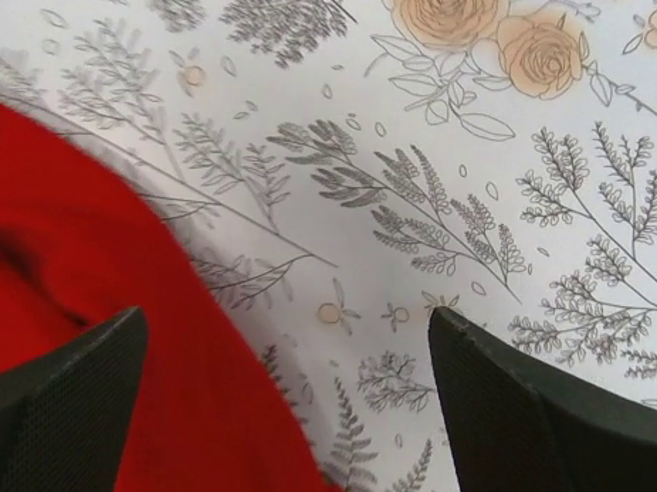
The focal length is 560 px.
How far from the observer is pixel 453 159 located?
8.32 inches

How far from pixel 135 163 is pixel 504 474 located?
7.03 inches

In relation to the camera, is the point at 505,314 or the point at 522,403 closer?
the point at 522,403

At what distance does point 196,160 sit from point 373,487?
147 millimetres

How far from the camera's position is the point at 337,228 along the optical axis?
21.6 centimetres

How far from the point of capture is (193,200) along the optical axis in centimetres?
21.9

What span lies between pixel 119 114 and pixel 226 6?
0.060 metres

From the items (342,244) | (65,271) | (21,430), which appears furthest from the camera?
(342,244)

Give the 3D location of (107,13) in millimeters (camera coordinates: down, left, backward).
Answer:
(-93, 89, -217)

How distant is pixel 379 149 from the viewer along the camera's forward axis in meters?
0.213

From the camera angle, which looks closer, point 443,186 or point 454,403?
point 454,403

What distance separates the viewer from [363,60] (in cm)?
21.1

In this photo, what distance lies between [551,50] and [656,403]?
0.135 metres

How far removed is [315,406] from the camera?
221 millimetres

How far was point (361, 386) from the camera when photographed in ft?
0.720

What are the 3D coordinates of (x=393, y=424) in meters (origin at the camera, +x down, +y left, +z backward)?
(0.070, -0.025, -0.220)

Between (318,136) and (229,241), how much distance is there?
54 millimetres

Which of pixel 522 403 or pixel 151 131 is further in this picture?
pixel 151 131

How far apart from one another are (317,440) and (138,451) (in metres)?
0.079

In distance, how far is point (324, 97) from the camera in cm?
21.3

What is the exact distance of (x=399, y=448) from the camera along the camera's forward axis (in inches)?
8.67

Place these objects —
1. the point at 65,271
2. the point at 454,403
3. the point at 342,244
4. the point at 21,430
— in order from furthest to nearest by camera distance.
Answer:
the point at 342,244 > the point at 65,271 > the point at 454,403 > the point at 21,430

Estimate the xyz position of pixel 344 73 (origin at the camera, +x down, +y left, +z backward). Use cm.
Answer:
(-6.6, -0.6, -21.2)
